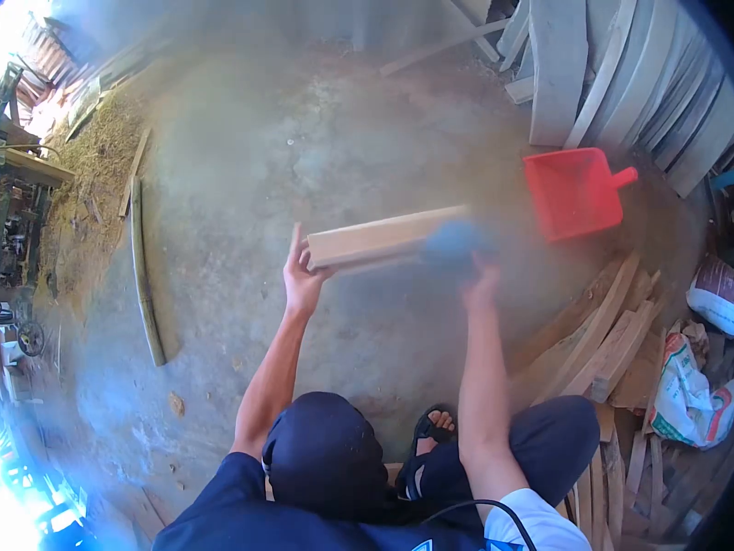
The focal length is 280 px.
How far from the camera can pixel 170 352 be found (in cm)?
68.7

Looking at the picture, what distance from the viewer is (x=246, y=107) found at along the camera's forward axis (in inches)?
28.68

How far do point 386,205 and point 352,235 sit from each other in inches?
10.43

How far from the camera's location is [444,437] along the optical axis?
594 mm

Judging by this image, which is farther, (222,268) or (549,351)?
(222,268)

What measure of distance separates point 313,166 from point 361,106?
0.787 ft

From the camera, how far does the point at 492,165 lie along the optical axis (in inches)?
27.84

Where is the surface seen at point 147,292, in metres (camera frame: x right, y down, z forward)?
(-0.672, 0.051, 0.680)

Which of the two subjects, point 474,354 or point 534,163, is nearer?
point 474,354

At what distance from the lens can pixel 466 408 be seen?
0.393 m

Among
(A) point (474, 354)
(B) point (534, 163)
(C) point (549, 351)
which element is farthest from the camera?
(B) point (534, 163)

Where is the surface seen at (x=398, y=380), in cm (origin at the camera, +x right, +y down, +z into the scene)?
(8.1, 26.3, 67.6)

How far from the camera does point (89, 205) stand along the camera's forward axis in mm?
662

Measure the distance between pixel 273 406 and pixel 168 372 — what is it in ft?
1.828

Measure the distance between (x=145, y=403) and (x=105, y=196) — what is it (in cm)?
77.1

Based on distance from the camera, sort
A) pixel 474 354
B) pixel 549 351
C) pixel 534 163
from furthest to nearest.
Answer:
pixel 534 163 > pixel 549 351 > pixel 474 354

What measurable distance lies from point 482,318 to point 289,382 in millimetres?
342

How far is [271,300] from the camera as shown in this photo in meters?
0.691

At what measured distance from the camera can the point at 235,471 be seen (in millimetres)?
264

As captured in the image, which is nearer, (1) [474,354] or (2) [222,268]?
(1) [474,354]

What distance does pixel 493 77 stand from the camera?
705 mm

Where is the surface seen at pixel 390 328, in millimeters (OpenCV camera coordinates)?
(57, 127, 680)

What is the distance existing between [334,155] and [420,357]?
0.575 metres
